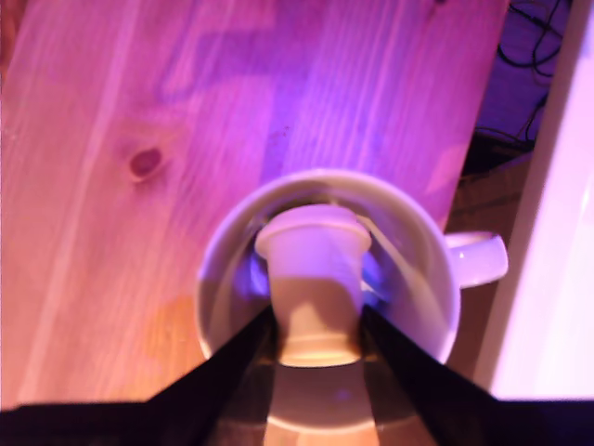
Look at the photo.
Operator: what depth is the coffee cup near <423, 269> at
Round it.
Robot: About 14 centimeters from the camera.
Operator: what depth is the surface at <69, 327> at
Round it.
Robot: About 20 centimeters from the camera.
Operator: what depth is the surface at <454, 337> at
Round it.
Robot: About 13 centimeters from the camera.
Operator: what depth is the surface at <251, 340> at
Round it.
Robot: About 11 centimeters from the camera.
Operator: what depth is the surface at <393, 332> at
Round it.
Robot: About 11 centimeters from the camera.
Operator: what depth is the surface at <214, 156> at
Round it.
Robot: About 20 centimeters from the camera.
